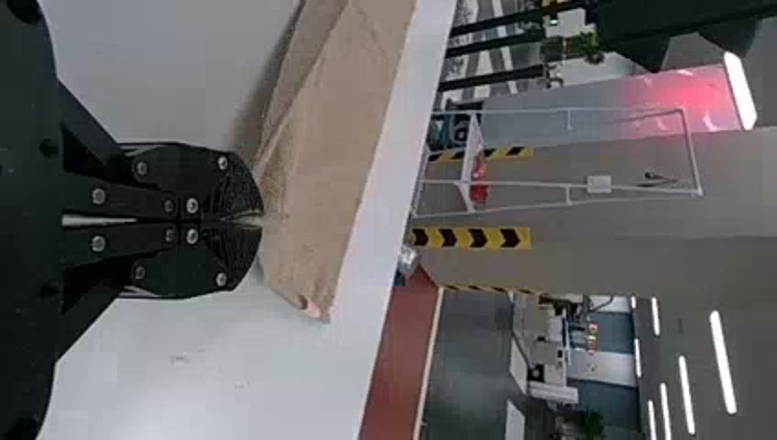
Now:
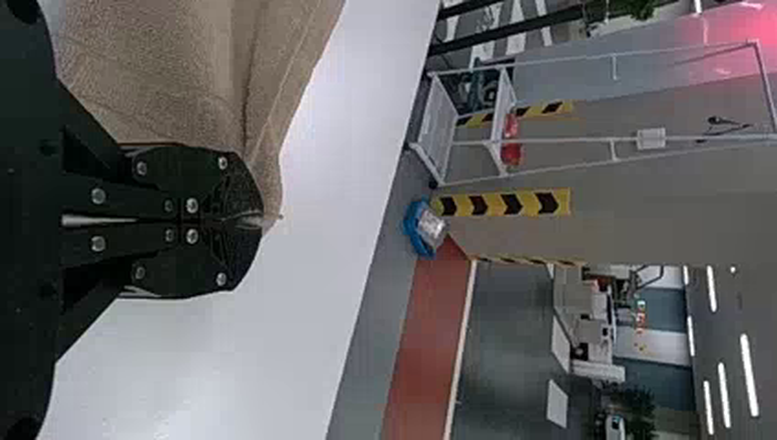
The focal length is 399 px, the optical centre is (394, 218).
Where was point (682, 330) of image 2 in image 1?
[630, 352]
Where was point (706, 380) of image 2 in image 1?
[650, 400]
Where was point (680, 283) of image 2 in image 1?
[628, 307]
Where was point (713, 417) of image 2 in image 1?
[657, 435]
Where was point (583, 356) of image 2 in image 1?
[539, 378]
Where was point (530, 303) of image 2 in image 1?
[491, 327]
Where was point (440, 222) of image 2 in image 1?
[412, 252]
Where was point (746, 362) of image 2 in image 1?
[684, 382]
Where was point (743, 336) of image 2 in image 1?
[681, 358]
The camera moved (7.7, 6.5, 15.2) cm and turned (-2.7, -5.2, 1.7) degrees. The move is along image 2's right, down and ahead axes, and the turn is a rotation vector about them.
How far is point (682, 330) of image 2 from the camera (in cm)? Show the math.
Match in image 1: (630, 352)
Lens distortion: small
With the camera's turn undone = (630, 352) rotated by (2.7, 5.2, -1.7) degrees = (682, 331)
Shift in y = 331 - 330 = 1 px, too small to triangulate
Depth ≈ 1126.6 cm
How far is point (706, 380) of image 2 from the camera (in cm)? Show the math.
Match in image 1: (650, 400)
Lens distortion: small
With the camera's turn undone = (650, 400) rotated by (2.7, 5.2, -1.7) degrees = (704, 380)
Shift in x = 704 - 706 = -2 px, too small to triangulate
Depth ≈ 948.9 cm
